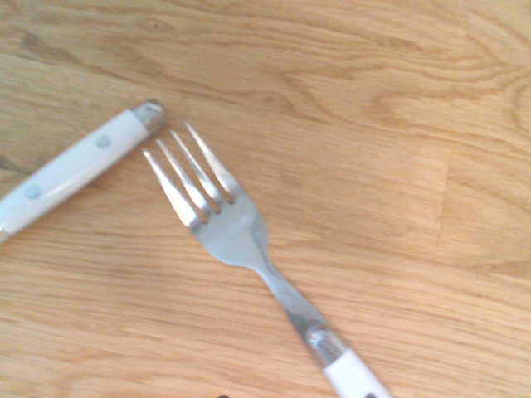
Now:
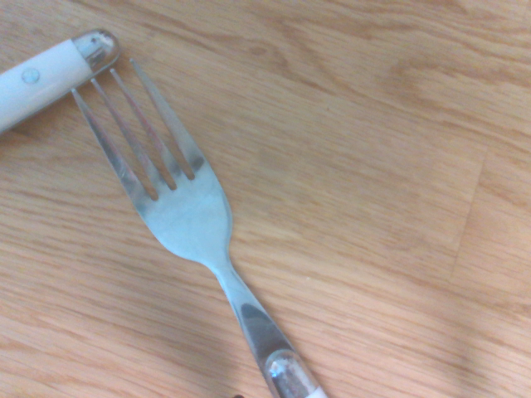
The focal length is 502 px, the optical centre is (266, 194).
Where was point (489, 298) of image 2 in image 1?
[467, 264]
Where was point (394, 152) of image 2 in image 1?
[381, 163]
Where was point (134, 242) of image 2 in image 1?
[195, 258]
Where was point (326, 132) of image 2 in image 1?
[328, 154]
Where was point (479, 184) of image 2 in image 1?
[448, 178]
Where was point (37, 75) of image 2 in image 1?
[109, 141]
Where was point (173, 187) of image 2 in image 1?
[218, 212]
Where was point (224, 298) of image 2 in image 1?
[268, 292]
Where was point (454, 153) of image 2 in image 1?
[426, 158]
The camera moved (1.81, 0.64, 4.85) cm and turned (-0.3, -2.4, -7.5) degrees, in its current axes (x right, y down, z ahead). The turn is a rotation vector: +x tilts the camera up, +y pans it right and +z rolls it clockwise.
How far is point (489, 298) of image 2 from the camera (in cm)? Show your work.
Same point in image 1: (467, 264)
Lens distortion: small
Without the rotation = (467, 264) rotated by (0.3, 2.4, 7.5) degrees = (481, 290)
Disparity in x = 481 - 489 = -8 px, too small to triangulate
Depth ≈ 16.3 cm
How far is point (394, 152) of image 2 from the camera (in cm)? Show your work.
Same point in image 1: (381, 163)
Lens distortion: small
Without the rotation = (381, 163) rotated by (0.3, 2.4, 7.5) degrees = (407, 177)
Disparity in y = 177 - 152 = 25 px
Pixels from centre = 177 - 194 = -17 px
Depth = (focal length * move down - pixels from centre * move ahead) / disparity = (502 * 0.64 - (-17) * 4.85) / 25 = (321.28 - (-82.45)) / 25 = 403.73 / 25 = 16.1 cm
